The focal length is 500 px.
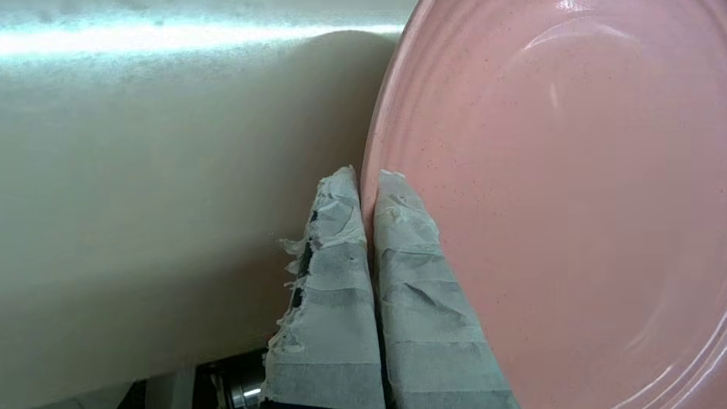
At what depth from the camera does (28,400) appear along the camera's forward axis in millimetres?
160

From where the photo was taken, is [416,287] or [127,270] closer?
[416,287]

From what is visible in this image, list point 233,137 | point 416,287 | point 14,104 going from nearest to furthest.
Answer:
point 416,287, point 14,104, point 233,137

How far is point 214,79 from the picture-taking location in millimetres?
184

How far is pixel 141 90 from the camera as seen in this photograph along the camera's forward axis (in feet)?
0.564

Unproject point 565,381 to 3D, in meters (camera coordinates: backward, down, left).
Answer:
(-0.185, 0.065, -0.073)

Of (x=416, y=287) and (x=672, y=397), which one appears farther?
(x=672, y=397)

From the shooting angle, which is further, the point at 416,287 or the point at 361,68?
the point at 361,68

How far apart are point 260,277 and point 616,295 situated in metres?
0.134

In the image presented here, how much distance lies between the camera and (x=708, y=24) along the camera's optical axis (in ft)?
0.592

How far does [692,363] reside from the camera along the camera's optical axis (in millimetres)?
197

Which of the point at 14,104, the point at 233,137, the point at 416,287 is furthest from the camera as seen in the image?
the point at 233,137

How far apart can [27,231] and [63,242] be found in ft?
0.038

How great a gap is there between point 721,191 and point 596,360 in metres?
0.080

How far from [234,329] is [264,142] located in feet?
0.246

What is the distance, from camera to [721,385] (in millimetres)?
194

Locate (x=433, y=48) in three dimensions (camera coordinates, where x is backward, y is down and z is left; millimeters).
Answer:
(-143, -44, -19)

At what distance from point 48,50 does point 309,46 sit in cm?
9.4

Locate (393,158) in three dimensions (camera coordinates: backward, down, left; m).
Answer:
(-0.143, -0.013, -0.008)

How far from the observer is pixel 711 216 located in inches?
7.86

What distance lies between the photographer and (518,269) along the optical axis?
0.173 m

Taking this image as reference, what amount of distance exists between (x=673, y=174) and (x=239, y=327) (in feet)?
0.568

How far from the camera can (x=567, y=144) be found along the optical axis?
0.172m
